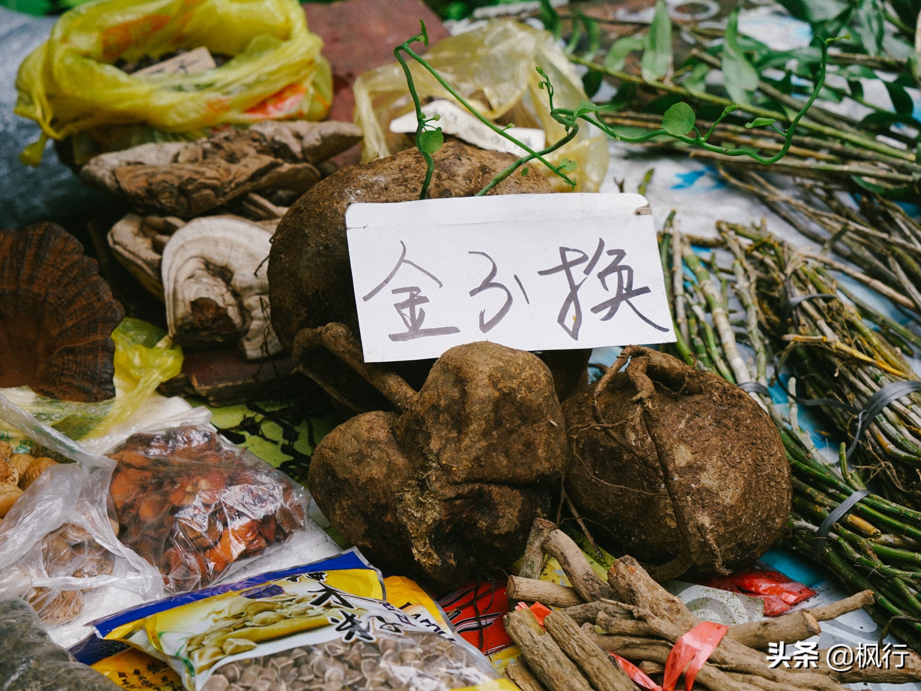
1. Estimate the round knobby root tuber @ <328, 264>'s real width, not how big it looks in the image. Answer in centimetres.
20.7 cm
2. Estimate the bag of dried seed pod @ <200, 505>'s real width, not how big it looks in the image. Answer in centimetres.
12.2 cm
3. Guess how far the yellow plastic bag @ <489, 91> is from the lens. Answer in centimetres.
94.0 cm
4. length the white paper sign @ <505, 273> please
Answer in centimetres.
19.3 cm
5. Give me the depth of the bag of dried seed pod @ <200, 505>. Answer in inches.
25.5 in
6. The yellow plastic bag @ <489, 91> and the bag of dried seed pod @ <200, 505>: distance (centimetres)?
48.1 cm
